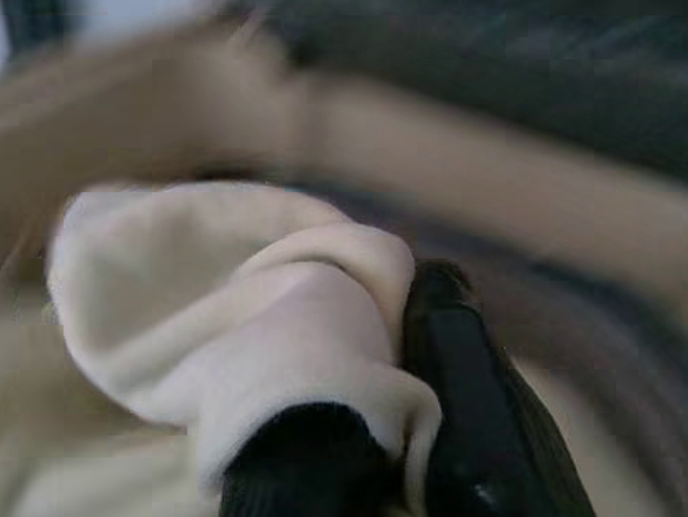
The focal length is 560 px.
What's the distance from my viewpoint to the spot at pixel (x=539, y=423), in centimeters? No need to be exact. ~6 centimetres
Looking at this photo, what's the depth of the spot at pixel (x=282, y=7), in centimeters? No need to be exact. ~34 centimetres
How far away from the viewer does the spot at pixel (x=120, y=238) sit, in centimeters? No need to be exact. ~9 centimetres
